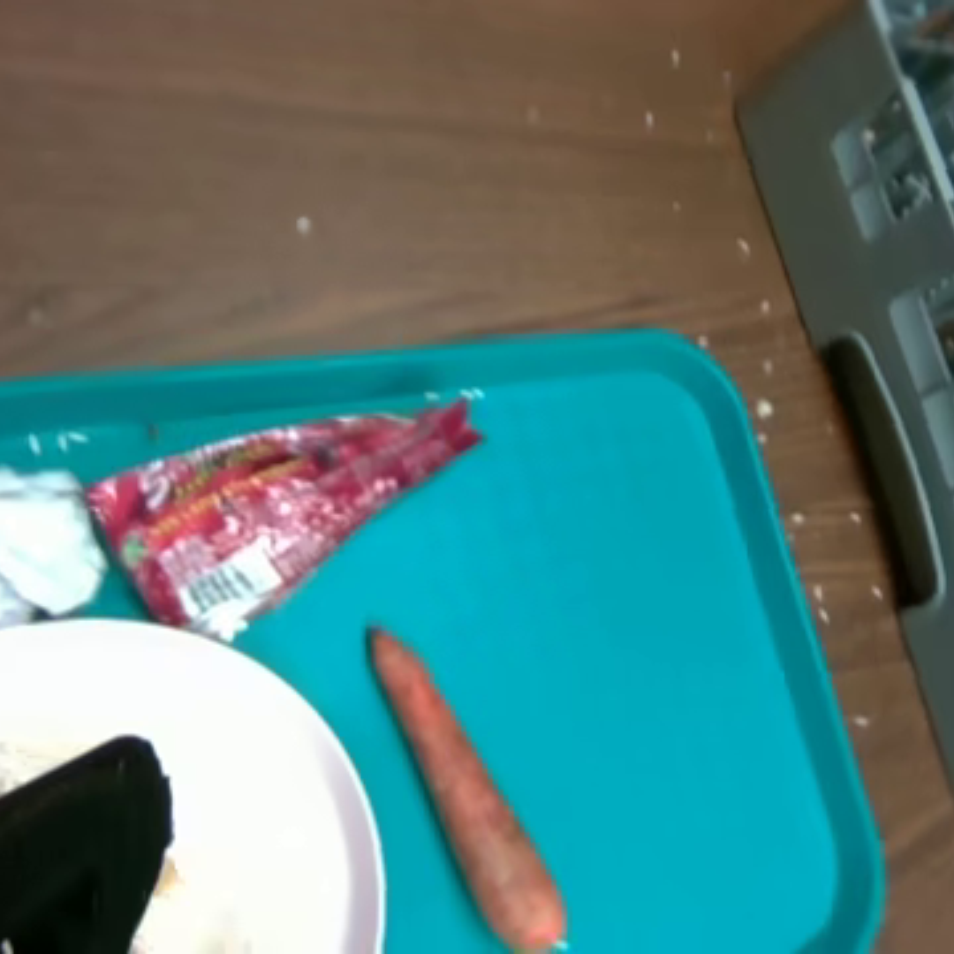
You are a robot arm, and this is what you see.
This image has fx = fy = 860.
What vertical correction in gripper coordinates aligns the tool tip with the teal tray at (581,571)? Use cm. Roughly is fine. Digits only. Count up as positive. -13
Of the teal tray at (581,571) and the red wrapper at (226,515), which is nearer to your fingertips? red wrapper
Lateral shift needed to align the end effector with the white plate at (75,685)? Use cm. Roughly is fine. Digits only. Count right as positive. -16
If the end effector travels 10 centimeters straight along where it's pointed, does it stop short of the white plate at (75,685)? yes
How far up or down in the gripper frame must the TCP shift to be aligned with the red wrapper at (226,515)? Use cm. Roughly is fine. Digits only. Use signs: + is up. -7
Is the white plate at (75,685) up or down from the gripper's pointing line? down
